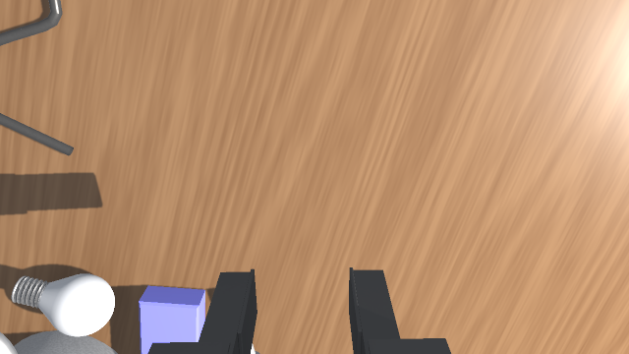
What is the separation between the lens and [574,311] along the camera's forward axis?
0.880 feet

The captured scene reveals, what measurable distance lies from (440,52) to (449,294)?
13.1 centimetres

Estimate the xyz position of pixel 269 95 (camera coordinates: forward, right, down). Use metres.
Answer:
(0.230, -0.021, -0.039)

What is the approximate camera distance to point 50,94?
229 millimetres

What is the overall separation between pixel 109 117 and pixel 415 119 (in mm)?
149

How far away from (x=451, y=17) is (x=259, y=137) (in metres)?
0.106

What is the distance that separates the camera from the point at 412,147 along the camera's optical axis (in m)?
0.238

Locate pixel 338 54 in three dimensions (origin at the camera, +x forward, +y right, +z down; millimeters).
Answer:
(224, 11, -57)

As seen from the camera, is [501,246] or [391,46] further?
[501,246]

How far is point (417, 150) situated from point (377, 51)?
53mm

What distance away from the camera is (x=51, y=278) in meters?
0.260

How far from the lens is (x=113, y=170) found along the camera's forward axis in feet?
0.791

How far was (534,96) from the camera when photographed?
23.0 cm

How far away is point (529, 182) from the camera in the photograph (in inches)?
9.61

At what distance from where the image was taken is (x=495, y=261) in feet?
0.847

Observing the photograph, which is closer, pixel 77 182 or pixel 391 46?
pixel 391 46

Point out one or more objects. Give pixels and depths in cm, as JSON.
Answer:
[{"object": "block", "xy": [170, 316], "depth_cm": 24.8}, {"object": "bulb", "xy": [69, 302], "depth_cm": 23.3}]

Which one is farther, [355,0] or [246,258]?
[246,258]
